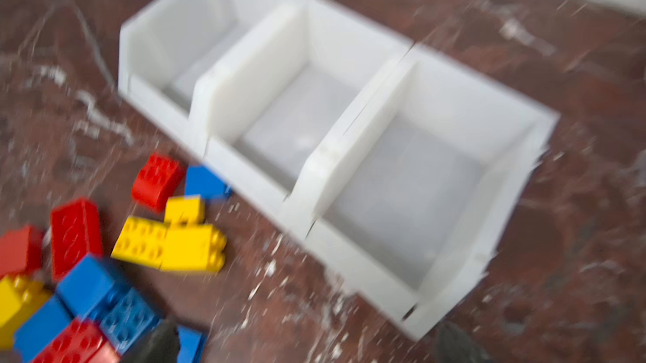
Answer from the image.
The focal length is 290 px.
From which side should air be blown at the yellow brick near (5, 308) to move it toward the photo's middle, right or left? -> left
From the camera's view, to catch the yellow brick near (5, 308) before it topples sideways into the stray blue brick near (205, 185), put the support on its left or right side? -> right
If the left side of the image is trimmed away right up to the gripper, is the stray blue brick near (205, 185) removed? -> yes
